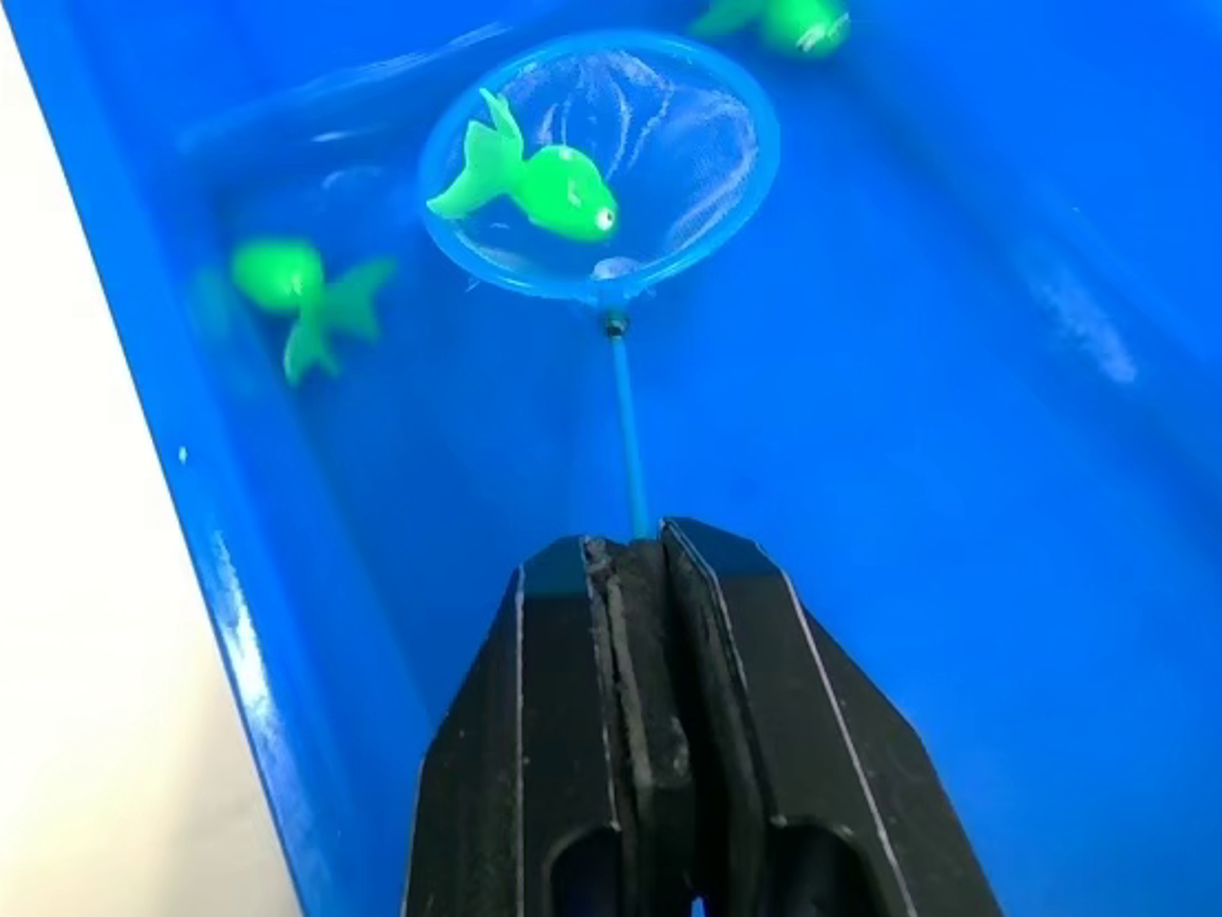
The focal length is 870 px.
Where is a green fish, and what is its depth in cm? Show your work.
Position in the image: (560, 188)
Edge pixels: (464, 153), (615, 226)
Size in pixels = sqrt((615 - 464)**2 + (226 - 153)**2) = 168 px
True size ~ 3.3 cm
Depth = focal length * true size / size in pixels = 870 * 3.3 / 168 = 17.1 cm
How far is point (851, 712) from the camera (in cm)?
6.3
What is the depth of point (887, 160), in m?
0.204
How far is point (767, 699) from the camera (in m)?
0.063
